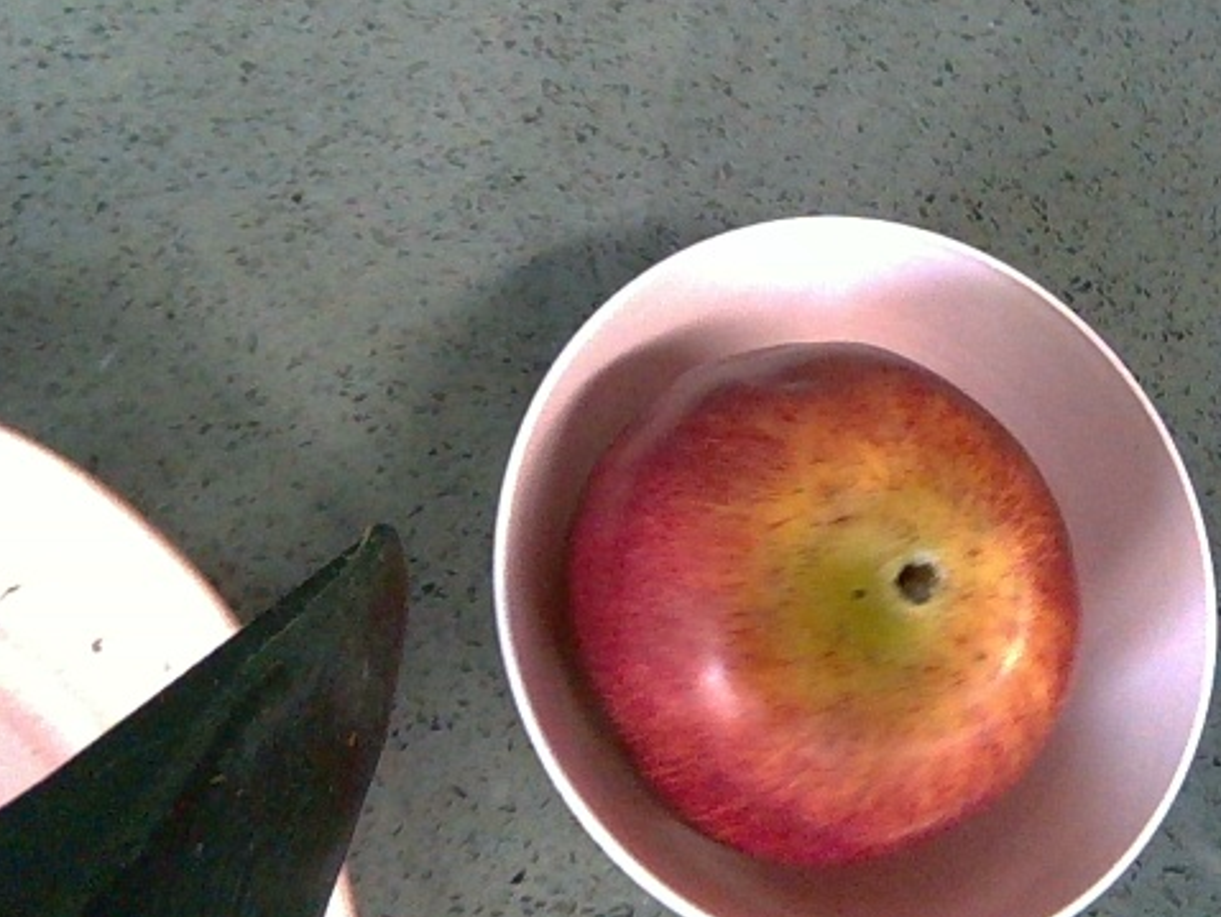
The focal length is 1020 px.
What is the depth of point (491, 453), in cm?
20.4
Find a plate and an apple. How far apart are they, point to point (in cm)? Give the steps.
Plate: at (47, 611), depth ≈ 17.2 cm
Apple: at (826, 586), depth ≈ 13.7 cm
Offset in the image plane ≈ 12.9 cm
Depth offset = 17.2 - 13.7 = 3.5 cm
Distance = sqrt(offset in the image plane^2 + depth offset^2) = sqrt(12.9^2 + 3.5^2) = 13.4 cm
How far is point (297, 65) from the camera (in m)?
0.23
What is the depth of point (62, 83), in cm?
22.1
